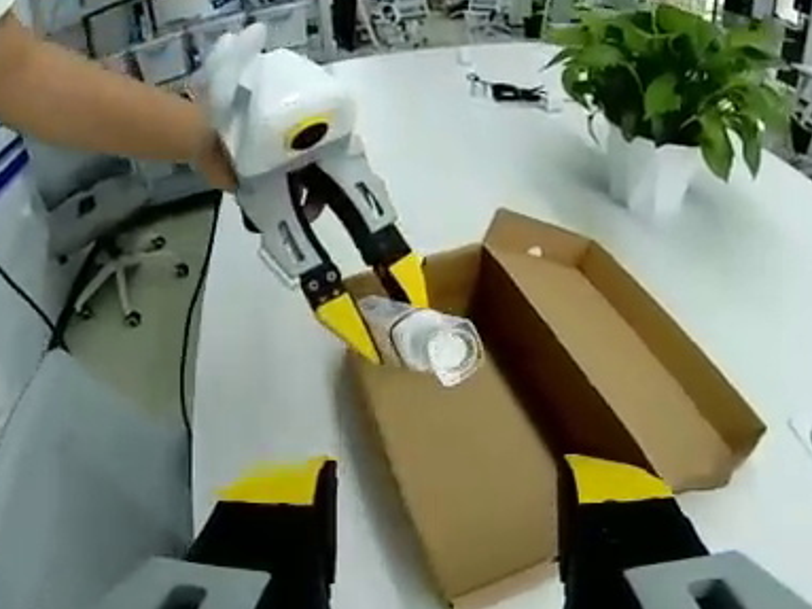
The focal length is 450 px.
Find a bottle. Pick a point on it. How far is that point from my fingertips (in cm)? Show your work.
Where the fingertips would meet: at (483, 447), depth ≈ 12.8 cm
Bottle: at (416, 338), depth ≈ 22.0 cm
Ahead = object depth − fingertip depth = 22.0 − 12.8 = 9.2 cm
Right of the fingertips ≈ -2.6 cm
Down from the fingertips ≈ -1.9 cm
Distance = √(ahead² + right² + down²) = √(9.2² + (-2.6)² + (-1.9)²) = 9.7 cm
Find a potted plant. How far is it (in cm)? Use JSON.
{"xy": [677, 83], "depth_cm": 49.6}
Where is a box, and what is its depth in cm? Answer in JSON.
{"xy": [592, 370], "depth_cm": 33.3}
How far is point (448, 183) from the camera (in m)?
0.73
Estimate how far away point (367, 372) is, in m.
0.43
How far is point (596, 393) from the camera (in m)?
0.31
